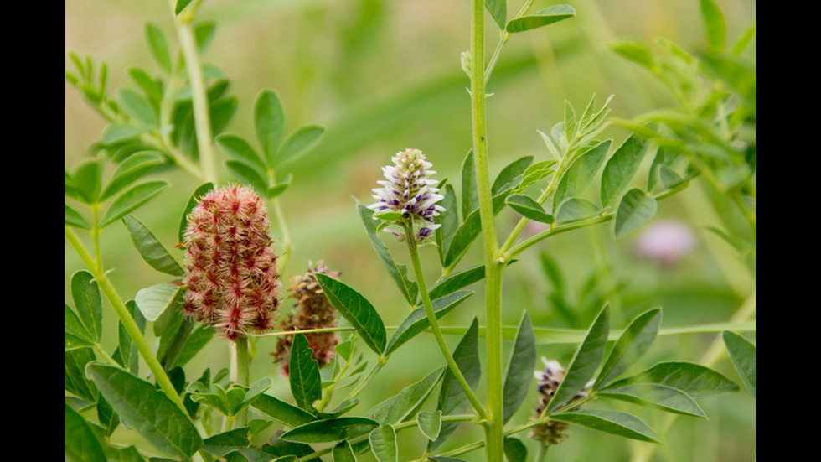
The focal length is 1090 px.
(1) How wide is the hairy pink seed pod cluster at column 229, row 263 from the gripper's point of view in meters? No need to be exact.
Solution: 0.02 metres
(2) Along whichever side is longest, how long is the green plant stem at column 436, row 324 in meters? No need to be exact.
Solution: 0.05 metres
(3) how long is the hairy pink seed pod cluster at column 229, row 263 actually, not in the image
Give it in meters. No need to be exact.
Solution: 0.04 metres
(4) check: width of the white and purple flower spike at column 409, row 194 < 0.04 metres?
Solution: yes
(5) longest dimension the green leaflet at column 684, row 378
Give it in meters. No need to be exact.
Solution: 0.03 metres
